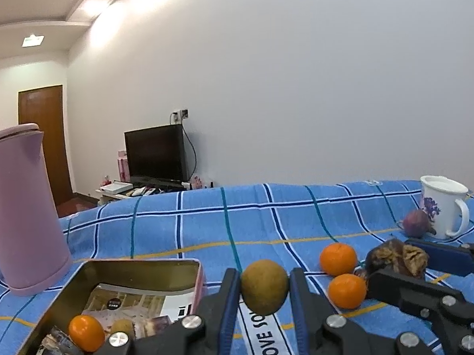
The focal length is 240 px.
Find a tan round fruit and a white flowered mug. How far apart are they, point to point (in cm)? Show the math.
Tan round fruit: pixel (263, 280), depth ≈ 11.5 cm
White flowered mug: pixel (443, 195), depth ≈ 32.7 cm
Difference across the image ≈ 30.4 cm
Depth difference = 32.7 - 11.5 = 21.2 cm
Straight-line distance = √(difference across the image² + depth difference²) = √(30.4² + 21.2²) = 37.1 cm
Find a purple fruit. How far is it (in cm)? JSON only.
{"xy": [416, 222], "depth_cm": 34.6}
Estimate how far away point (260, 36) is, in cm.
123.8
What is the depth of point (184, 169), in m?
1.738
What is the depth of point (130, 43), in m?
1.729
